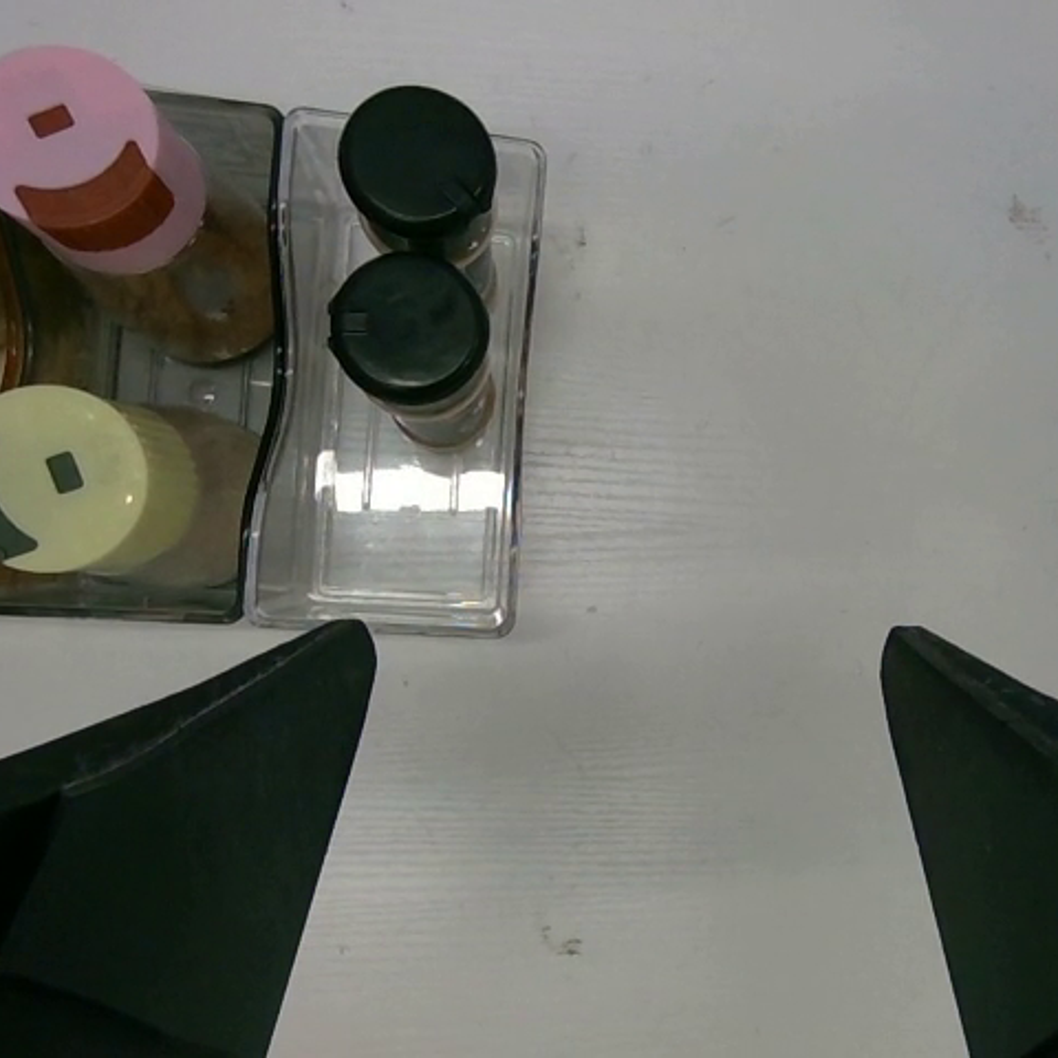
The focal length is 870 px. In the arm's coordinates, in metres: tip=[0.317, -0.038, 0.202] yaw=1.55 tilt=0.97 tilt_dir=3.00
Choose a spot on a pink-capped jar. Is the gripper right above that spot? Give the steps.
Pink-capped jar: pixel (73, 153)
Spot straight below the gripper: (558, 625)
Gap right in the image ≈ -0.128 m
Gap up in the image ≈ 0.116 m
Image right, in the arm's axes = (cos(yaw), sin(yaw)) = (cos(1.55), sin(1.55)) = (0.021, 1.000)
Image up, in the arm's axes = (-sin(yaw), cos(yaw)) = (-1.000, 0.021)
Move = gap right * image right + gap up * image up = -0.128 * (0.021, 1.000) + 0.116 * (-1.000, 0.021) = (-0.119, -0.126) m
New position = tip + move = (0.317, -0.038) + (-0.119, -0.126) = (0.198, -0.164) m
Length of the move = sqrt((-0.119)^2 + (-0.126)^2) = 0.173 m
Lined up (within 0.02 m)? 0.173 >= 0.02, so no
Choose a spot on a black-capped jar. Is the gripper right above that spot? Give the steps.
Black-capped jar: pixel (415, 153)
Spot straight below the gripper: (558, 625)
Gap right in the image ≈ -0.047 m
Gap up in the image ≈ 0.123 m
Image right, in the arm's axes = (cos(yaw), sin(yaw)) = (cos(1.55), sin(1.55)) = (0.021, 1.000)
Image up, in the arm's axes = (-sin(yaw), cos(yaw)) = (-1.000, 0.021)
Move = gap right * image right + gap up * image up = -0.047 * (0.021, 1.000) + 0.123 * (-1.000, 0.021) = (-0.124, -0.044) m
New position = tip + move = (0.317, -0.038) + (-0.124, -0.044) = (0.193, -0.082) m
Length of the move = sqrt((-0.124)^2 + (-0.044)^2) = 0.132 m
Lined up (within 0.02 m)? 0.132 >= 0.02, so no
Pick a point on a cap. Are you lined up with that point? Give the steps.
Cap: pixel (78, 479)
Spot straight below the gripper: (558, 625)
Gap right in the image ≈ -0.124 m
Gap up in the image ≈ 0.035 m
Image right, in the arm's axes = (cos(yaw), sin(yaw)) = (cos(1.55), sin(1.55)) = (0.021, 1.000)
Image up, in the arm's axes = (-sin(yaw), cos(yaw)) = (-1.000, 0.021)
Move = gap right * image right + gap up * image up = -0.124 * (0.021, 1.000) + 0.035 * (-1.000, 0.021) = (-0.038, -0.123) m
New position = tip + move = (0.317, -0.038) + (-0.038, -0.123) = (0.279, -0.161) m
Length of the move = sqrt((-0.038)^2 + (-0.123)^2) = 0.129 m
Lined up (within 0.02 m)? 0.129 >= 0.02, so no
